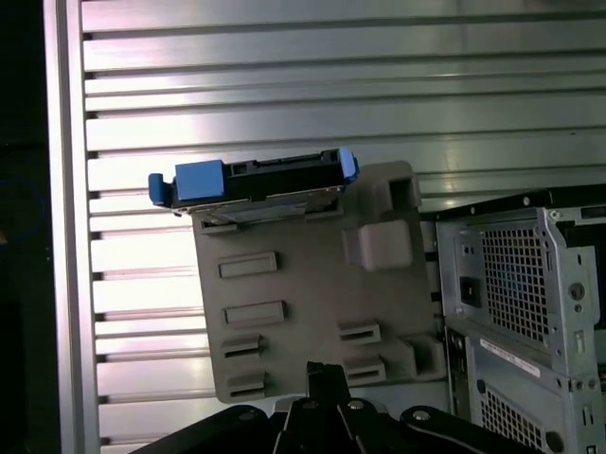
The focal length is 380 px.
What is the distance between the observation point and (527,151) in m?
0.377

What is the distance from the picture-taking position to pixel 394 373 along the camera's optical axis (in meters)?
0.360

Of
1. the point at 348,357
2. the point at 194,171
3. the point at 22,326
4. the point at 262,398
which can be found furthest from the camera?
the point at 22,326

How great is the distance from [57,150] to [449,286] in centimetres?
40.3

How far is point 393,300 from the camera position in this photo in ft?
1.187

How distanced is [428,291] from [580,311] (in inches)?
6.65

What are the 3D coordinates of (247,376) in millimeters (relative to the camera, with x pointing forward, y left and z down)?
(350, 52, 136)

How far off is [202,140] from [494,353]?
314 mm

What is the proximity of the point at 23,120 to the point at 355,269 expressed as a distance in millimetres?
1288

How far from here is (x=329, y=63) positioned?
37.5 centimetres

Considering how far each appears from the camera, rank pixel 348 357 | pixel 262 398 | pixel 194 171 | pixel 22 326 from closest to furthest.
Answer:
pixel 194 171, pixel 262 398, pixel 348 357, pixel 22 326

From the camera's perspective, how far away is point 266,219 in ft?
1.128

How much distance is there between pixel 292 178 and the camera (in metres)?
0.214

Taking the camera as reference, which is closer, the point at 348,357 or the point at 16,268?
the point at 348,357

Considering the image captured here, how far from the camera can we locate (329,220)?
361 mm

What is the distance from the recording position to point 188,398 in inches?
14.18

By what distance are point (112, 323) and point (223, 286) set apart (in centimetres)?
11.6

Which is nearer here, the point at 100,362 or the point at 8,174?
the point at 100,362

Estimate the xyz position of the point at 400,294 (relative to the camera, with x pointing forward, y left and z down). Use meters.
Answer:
(0.362, -0.093, 0.061)

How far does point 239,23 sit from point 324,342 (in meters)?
0.328

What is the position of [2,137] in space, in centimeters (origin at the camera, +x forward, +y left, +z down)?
(115.9, 94.2, -29.4)

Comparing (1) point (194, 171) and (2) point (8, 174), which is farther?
(2) point (8, 174)

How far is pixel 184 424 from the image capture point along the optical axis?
0.358 metres
